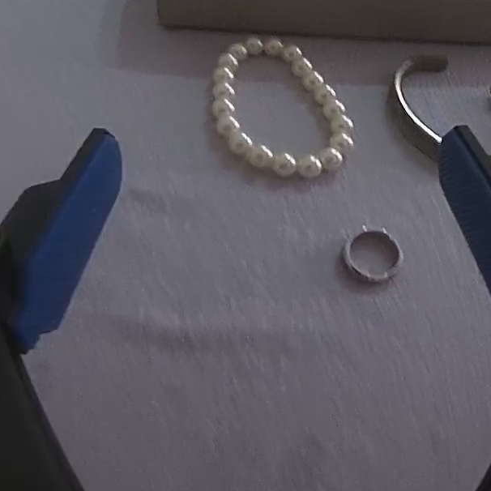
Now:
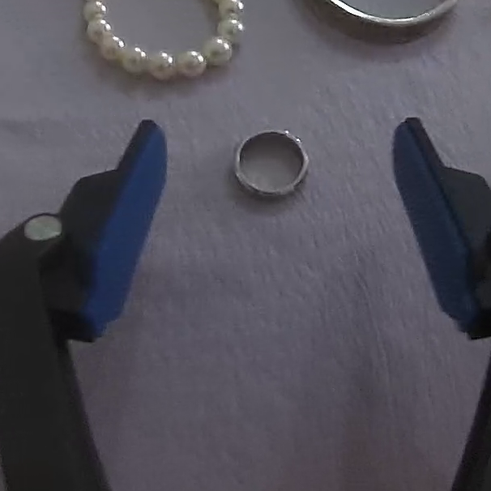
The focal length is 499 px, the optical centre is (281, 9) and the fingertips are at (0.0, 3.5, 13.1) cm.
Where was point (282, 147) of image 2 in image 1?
[381, 244]
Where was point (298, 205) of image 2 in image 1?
[391, 291]
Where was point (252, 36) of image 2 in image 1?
[356, 149]
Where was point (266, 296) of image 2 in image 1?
[364, 361]
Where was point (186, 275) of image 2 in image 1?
[299, 339]
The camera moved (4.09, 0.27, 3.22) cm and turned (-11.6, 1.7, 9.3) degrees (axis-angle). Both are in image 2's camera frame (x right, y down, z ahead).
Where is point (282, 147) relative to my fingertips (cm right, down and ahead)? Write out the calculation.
Same point in image 1: (381, 244)
Lens distortion: too large to triangulate
Depth by eye ≈ 14.4 cm
Right of the camera = (x - centre x) * depth / focal length = (282 - 281) * 14.4 / 499 = 0.0 cm
Down from the camera = (y - centre y) * depth / focal length = (147 - 9) * 14.4 / 499 = 4.0 cm
From the fingertips = (right, down, depth) - fingertips = (0.0, 4.0, 14.4) - (0.0, 3.5, 13.1) = (0.0, 0.5, 1.3) cm
Between the fingers? maybe
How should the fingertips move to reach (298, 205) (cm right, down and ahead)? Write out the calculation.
Same point in image 1: (391, 291)
Lens distortion: too large to triangulate
Depth by eye ≈ 13.3 cm
Right of the camera ≈ 0.5 cm
Down from the camera ≈ 5.5 cm
From the fingertips = (right, down, depth) - fingertips = (0.5, 5.5, 13.3) - (0.0, 3.5, 13.1) = (0.5, 2.0, 0.2) cm
Between the fingers? no
